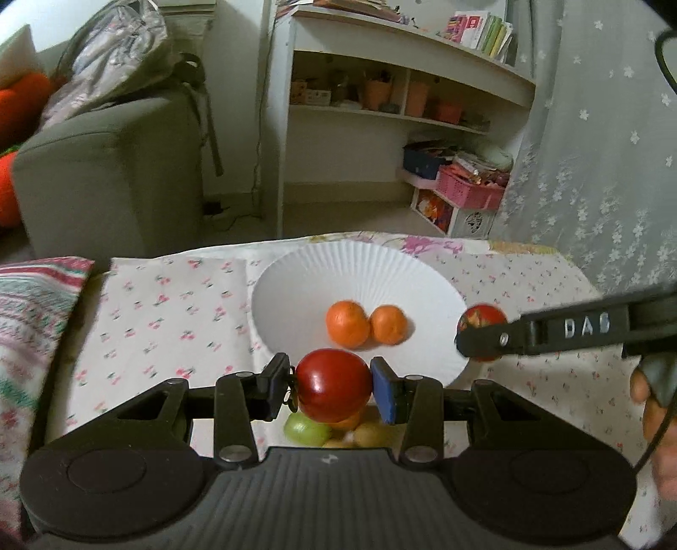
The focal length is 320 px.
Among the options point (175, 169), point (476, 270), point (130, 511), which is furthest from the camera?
point (175, 169)

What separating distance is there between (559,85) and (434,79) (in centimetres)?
58.0

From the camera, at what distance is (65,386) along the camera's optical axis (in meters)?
0.213

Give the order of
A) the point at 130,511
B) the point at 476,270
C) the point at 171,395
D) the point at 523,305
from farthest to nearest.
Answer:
the point at 476,270 > the point at 523,305 > the point at 171,395 > the point at 130,511

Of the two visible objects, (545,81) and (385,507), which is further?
(545,81)

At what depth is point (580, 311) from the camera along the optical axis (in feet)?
0.291

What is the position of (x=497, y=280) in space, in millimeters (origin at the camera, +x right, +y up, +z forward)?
(257, 14, 434)

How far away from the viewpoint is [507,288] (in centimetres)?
42.2

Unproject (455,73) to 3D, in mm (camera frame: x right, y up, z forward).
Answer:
(393, 673, 752)

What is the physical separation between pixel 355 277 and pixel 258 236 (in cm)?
79.5

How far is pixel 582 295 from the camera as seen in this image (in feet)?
1.391

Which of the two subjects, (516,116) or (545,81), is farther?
(516,116)

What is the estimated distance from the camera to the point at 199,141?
673 mm

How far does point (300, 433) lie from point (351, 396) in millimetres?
105

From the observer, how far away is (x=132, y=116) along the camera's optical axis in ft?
0.920

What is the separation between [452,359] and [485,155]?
48.21 inches

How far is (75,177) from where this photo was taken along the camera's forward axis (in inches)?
10.18

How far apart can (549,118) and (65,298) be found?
1.291 metres

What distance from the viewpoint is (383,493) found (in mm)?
49

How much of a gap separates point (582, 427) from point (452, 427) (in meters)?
0.170

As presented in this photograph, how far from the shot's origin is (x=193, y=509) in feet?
0.136

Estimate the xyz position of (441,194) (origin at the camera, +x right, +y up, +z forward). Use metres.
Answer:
(0.470, 0.396, 1.213)

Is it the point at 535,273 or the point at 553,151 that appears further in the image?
the point at 553,151
